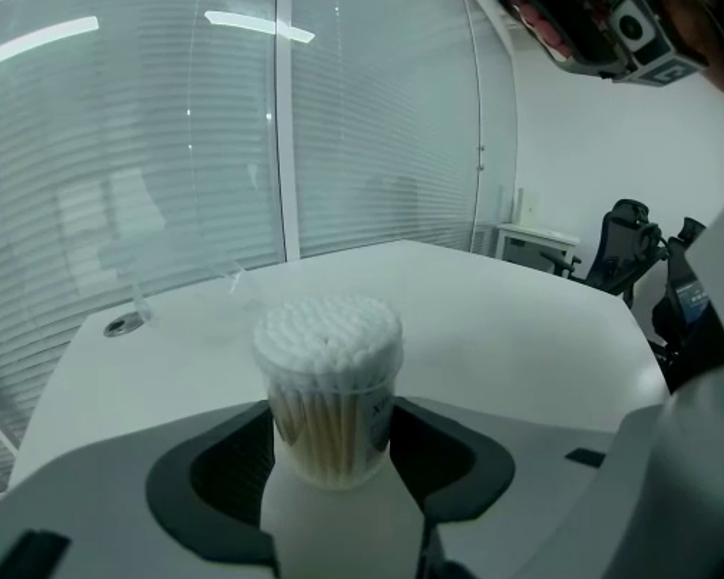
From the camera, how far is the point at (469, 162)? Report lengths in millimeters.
912 millimeters

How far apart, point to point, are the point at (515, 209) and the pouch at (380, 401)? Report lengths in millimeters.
I don't see the pouch anywhere in the frame.

